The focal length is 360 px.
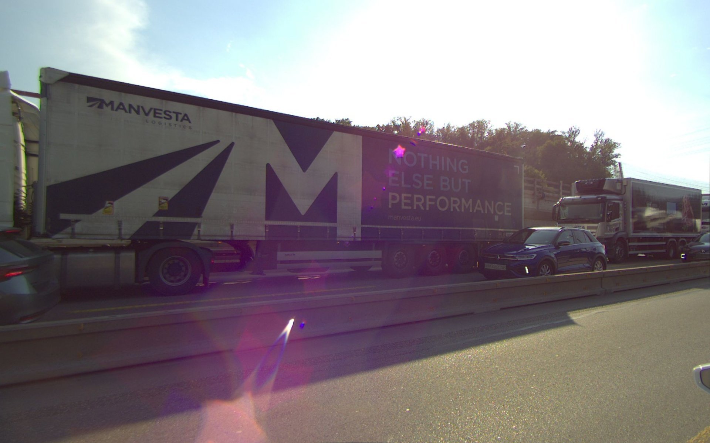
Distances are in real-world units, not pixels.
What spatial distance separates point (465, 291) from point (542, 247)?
14.0ft

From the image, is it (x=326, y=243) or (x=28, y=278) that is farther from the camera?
(x=326, y=243)

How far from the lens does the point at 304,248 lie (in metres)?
9.39

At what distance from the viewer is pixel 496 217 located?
12.6 metres

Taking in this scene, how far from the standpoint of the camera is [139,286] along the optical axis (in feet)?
25.9

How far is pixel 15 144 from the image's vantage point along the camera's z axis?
20.3 feet

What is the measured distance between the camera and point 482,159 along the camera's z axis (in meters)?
12.3

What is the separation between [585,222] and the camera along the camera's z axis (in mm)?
16471

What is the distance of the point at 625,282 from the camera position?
29.8 ft

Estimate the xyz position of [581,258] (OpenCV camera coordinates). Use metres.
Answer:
(6.27, 0.93, 10.18)

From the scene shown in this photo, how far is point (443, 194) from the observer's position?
11331 mm

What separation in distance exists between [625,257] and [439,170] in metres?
13.3

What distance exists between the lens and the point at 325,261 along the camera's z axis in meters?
9.26

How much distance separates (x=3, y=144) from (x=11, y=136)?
189 mm

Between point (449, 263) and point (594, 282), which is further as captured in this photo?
point (449, 263)

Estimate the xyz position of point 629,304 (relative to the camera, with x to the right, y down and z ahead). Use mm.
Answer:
(5247, 1485, 7031)

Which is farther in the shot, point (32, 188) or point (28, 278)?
point (32, 188)

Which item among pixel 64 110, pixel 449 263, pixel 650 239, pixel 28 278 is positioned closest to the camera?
pixel 28 278

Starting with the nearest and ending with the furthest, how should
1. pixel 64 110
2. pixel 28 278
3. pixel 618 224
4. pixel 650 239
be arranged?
pixel 28 278 < pixel 64 110 < pixel 618 224 < pixel 650 239

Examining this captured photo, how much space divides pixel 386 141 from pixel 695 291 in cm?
835

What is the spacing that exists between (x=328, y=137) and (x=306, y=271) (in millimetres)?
4110

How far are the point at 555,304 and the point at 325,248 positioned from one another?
18.1 ft

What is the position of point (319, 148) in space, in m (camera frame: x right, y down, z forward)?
(-0.97, -1.83, 9.18)
